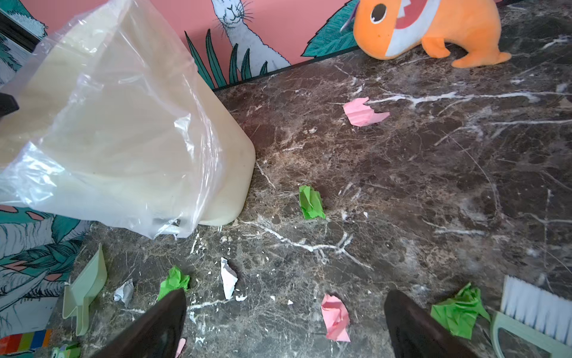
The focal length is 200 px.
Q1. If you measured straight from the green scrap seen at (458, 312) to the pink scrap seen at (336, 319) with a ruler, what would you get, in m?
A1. 0.132 m

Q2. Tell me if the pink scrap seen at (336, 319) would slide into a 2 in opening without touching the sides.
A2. yes

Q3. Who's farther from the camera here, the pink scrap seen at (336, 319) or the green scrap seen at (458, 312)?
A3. the pink scrap

